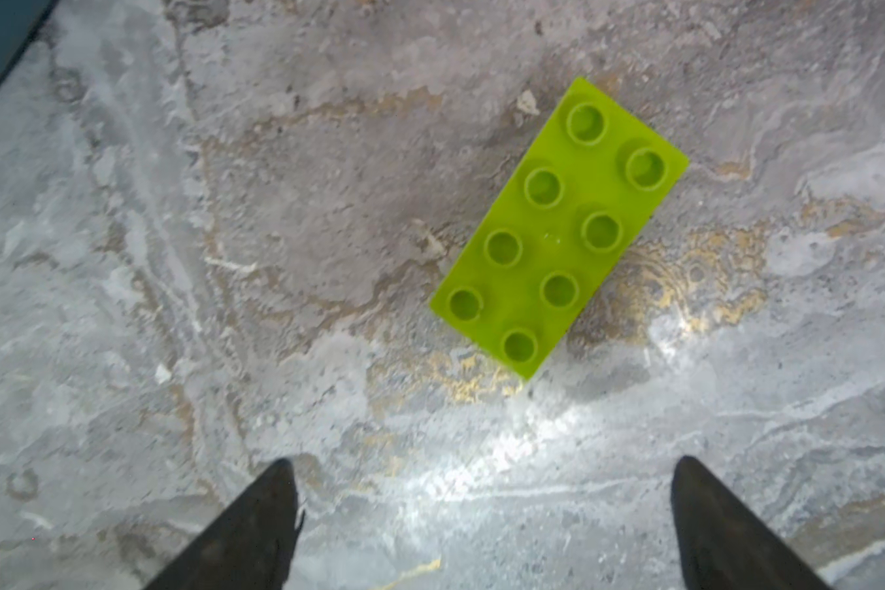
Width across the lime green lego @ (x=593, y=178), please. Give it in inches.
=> 1.2 in
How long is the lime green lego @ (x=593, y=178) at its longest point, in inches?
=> 2.5 in
